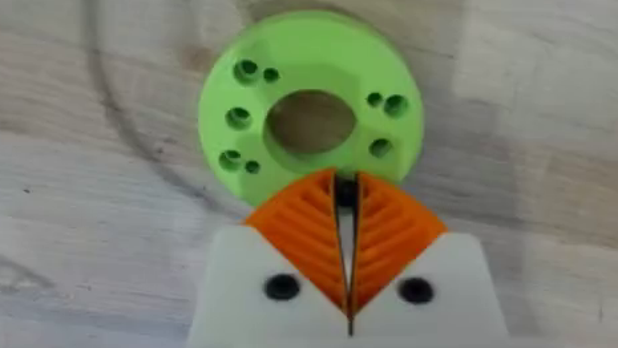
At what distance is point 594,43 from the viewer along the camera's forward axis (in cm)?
19.1

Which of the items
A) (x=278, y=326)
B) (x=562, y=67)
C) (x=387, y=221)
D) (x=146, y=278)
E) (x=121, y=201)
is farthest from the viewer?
(x=146, y=278)

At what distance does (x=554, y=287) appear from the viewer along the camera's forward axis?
0.259 metres

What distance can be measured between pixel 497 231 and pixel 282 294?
0.144m

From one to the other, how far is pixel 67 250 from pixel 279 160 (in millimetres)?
124

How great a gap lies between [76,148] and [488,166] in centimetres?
18.5

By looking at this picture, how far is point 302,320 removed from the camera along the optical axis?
130mm

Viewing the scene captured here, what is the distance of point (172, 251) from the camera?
0.248 metres

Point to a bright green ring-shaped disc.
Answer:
(310, 122)

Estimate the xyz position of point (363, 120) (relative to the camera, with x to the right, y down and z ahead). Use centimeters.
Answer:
(2.1, -2.1, 18.8)

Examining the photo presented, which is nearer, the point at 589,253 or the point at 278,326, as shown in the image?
the point at 278,326

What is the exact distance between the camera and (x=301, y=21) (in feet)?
0.558

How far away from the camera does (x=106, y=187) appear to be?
0.229m

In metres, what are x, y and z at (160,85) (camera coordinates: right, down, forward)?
(-0.061, -0.037, 0.203)

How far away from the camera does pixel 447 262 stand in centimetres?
15.0

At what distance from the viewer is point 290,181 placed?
209 millimetres

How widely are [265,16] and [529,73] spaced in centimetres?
11.2
